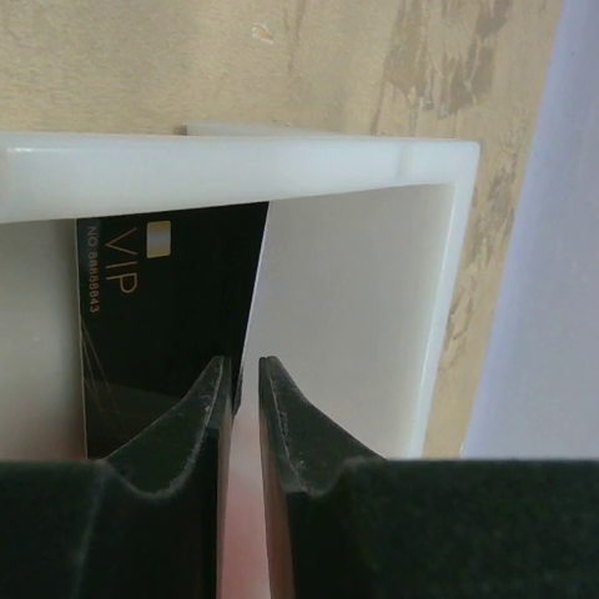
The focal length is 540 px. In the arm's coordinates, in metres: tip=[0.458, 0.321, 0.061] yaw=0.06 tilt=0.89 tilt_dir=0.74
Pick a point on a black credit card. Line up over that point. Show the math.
Black credit card: at (167, 262)
Spot straight below the gripper: (170, 327)
Offset right in the image ≈ -0.001 m
Offset up in the image ≈ 0.022 m
Image right, in the arm's axes = (cos(yaw), sin(yaw)) = (cos(0.06), sin(0.06)) = (0.998, 0.060)
Image up, in the arm's axes = (-sin(yaw), cos(yaw)) = (-0.060, 0.998)
Move = offset right × image right + offset up × image up = -0.001 × (0.998, 0.060) + 0.022 × (-0.060, 0.998) = (-0.002, 0.022) m
New position = tip + move = (0.458, 0.321) + (-0.002, 0.022) = (0.456, 0.343) m
Distance to move = √((-0.002)² + 0.022²) = 0.022 m
Lined up already (within 0.02 m)? 0.022 ≥ 0.02, so no
